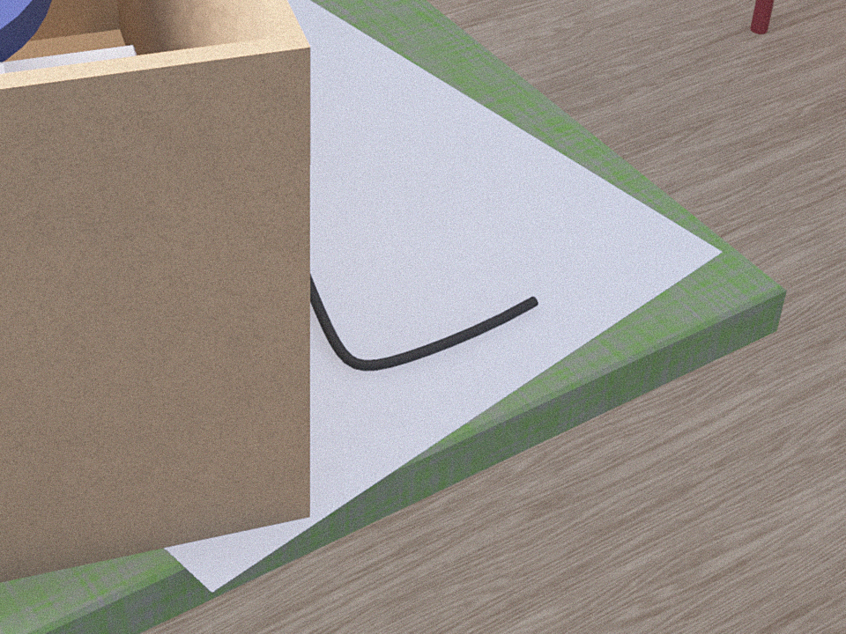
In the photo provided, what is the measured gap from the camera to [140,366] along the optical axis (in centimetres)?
59.0

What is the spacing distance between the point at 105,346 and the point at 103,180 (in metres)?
0.070

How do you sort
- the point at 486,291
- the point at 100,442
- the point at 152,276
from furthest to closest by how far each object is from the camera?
the point at 486,291, the point at 100,442, the point at 152,276

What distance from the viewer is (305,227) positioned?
22.53 inches

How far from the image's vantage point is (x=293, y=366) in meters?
0.614

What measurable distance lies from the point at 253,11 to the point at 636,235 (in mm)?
308

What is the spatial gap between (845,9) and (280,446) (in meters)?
2.254

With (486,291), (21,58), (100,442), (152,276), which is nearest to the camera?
(152,276)

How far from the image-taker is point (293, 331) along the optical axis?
60.2 cm

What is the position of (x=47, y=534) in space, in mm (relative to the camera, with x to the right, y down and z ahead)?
(-141, 81, 630)

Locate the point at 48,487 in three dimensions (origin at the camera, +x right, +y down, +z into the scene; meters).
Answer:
(-0.137, 0.062, 0.614)

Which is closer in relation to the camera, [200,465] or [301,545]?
[200,465]

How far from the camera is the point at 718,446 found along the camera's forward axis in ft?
6.389

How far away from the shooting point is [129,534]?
0.644 m

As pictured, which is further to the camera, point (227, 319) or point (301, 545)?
point (301, 545)

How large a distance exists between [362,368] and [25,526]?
17.2cm

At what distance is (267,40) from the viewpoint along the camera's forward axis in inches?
20.74

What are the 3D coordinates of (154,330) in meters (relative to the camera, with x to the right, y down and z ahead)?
(-0.093, 0.005, 0.581)

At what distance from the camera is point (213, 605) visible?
174.1cm

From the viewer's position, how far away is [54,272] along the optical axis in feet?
1.808

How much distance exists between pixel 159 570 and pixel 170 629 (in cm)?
110.2

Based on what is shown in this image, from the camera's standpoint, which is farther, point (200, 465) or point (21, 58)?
point (21, 58)

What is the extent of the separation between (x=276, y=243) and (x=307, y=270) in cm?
1.8
